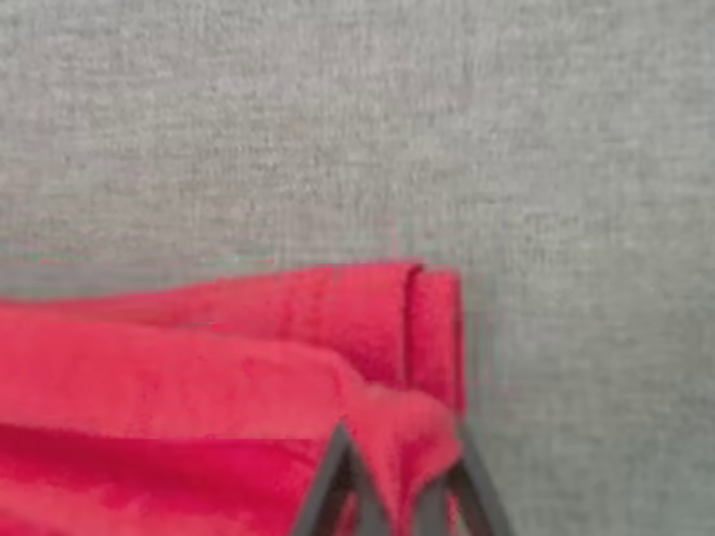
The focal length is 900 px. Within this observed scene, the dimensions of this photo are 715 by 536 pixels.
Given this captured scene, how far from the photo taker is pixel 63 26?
0.596 feet

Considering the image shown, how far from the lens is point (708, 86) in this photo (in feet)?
0.49

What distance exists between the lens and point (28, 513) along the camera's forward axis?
0.510 feet

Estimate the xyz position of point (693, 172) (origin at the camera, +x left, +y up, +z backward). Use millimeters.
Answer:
(-55, 15, -148)

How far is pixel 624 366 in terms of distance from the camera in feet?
0.47

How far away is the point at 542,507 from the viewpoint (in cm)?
14.2

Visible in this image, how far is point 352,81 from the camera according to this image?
0.16m

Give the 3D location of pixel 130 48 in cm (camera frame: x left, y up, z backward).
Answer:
(4.2, 4.1, -17.7)

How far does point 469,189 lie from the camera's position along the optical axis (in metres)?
0.15

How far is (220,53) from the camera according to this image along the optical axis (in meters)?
0.17

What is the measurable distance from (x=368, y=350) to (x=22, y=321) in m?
0.06

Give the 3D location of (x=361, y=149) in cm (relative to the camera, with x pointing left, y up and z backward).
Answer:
(-0.1, 2.0, -16.1)

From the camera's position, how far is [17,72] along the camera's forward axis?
0.18 meters
